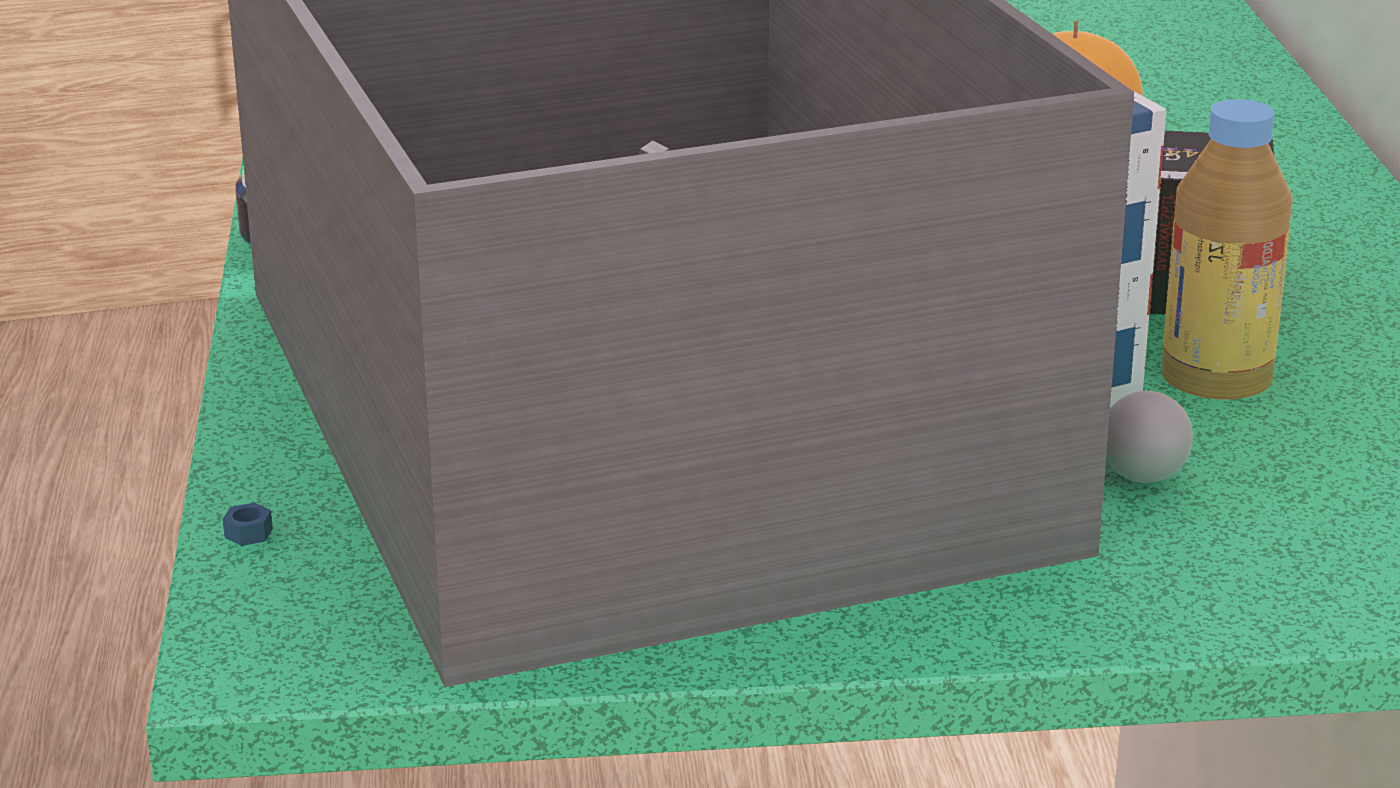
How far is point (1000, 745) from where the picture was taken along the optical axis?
2.54 m

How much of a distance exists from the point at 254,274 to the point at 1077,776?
1328 millimetres

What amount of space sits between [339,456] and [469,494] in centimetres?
20.9

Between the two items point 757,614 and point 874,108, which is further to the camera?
point 874,108

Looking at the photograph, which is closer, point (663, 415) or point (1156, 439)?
point (663, 415)

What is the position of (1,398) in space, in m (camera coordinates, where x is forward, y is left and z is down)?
(3.197, 0.862, 0.006)

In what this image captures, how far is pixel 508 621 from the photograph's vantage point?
41.74 inches

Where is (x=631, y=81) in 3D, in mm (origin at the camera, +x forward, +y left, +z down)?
(1411, 37, -170)

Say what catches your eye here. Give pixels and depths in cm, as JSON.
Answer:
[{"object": "nut", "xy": [247, 524], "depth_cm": 116.1}, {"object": "bottle", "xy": [1228, 259], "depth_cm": 125.0}]

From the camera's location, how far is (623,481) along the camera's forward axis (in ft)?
3.44

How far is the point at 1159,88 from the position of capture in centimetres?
166.4

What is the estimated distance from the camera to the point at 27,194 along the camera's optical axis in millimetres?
3314

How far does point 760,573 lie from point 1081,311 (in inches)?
6.87

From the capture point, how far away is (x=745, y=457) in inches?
41.91

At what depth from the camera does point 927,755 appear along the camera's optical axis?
2523mm

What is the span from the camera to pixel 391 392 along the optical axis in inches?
42.09
